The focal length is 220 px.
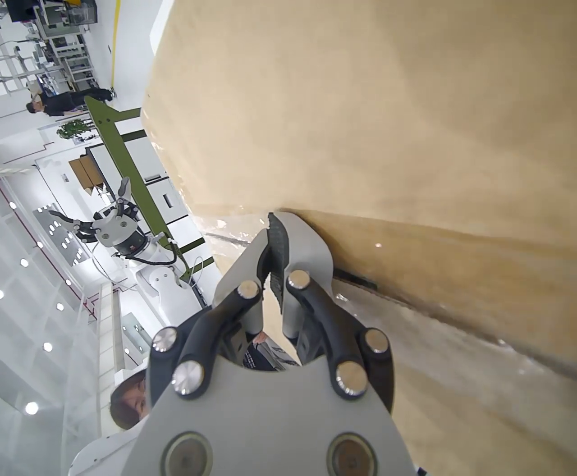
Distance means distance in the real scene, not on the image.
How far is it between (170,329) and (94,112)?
3.029 feet

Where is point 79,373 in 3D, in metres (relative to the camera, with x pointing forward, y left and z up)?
(4.260, 4.232, -3.077)

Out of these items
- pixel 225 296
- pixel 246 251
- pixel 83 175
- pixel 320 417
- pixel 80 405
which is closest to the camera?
pixel 320 417

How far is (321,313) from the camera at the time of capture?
7.4cm

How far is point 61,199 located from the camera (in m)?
4.808

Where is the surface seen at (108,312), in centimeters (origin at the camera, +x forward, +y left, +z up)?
(542.2, 440.1, -214.1)

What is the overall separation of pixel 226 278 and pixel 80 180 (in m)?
1.892

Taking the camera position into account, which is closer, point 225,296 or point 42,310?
point 225,296

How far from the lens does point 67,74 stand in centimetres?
385.2

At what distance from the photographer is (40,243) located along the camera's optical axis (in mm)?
4893

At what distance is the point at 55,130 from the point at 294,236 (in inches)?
268.44

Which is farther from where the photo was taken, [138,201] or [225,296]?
[138,201]

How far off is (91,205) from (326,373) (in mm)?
6824

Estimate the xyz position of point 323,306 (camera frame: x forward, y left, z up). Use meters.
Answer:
(0.077, -0.016, -0.028)

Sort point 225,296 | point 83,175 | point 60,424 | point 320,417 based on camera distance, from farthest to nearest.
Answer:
point 60,424, point 83,175, point 225,296, point 320,417

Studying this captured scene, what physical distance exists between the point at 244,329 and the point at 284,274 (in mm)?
30

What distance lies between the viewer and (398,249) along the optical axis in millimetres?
79

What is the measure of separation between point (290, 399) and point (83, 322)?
7531 mm

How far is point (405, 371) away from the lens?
0.332 feet

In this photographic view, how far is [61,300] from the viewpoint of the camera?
5081 mm

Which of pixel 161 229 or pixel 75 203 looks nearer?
pixel 161 229

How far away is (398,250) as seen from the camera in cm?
7.9

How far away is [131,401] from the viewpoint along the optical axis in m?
0.669
